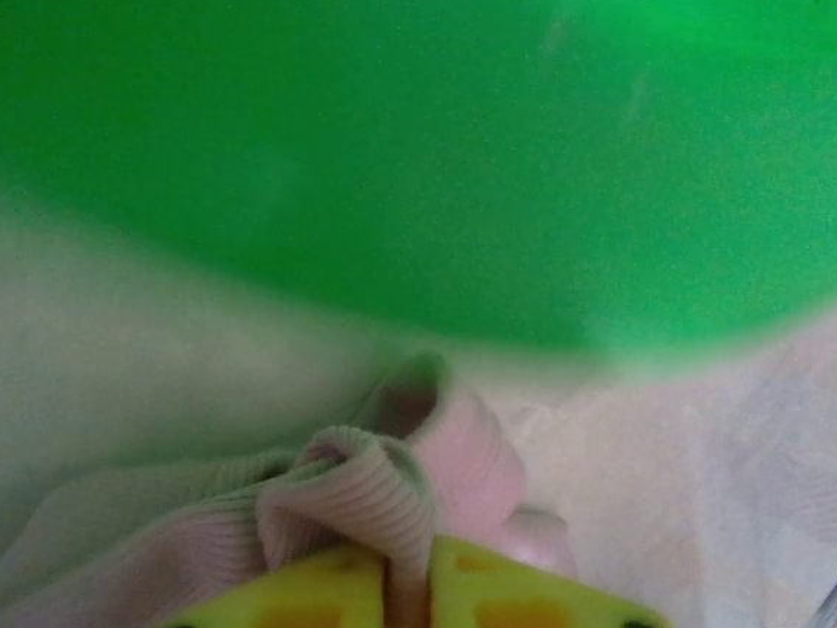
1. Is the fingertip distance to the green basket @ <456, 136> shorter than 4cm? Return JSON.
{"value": false}
